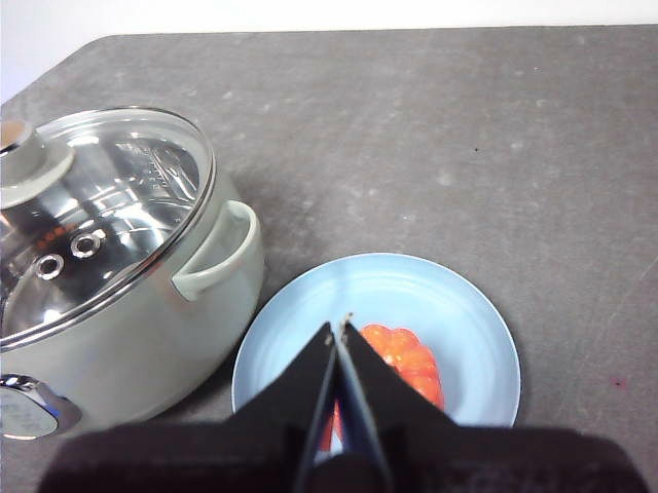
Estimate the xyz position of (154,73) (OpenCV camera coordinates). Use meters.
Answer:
(-0.301, -0.283, 0.767)

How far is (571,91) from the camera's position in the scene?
53.1 centimetres

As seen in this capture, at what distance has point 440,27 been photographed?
0.699 meters

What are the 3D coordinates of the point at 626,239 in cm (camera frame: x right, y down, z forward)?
(23.9, -0.4, 38.4)

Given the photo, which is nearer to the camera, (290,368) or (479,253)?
(290,368)

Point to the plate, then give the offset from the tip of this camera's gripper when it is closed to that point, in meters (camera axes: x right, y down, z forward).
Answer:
(452,309), offset (0.090, 0.024, 0.228)

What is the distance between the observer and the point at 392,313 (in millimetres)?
376

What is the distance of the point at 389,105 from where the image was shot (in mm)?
581

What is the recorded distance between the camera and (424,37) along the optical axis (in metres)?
0.685

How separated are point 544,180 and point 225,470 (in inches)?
17.93

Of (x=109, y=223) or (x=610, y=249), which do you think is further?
(x=109, y=223)

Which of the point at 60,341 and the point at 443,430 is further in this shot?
the point at 60,341

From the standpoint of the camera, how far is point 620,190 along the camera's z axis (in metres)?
0.420

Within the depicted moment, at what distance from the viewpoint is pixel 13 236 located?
388 mm

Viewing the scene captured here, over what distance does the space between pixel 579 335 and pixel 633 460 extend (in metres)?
0.087

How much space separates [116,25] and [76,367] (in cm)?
85.8

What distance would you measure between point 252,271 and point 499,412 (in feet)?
0.647

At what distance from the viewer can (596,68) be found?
0.554 m

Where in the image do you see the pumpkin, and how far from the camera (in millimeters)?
(406, 359), 287 millimeters

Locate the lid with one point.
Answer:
[114, 196]
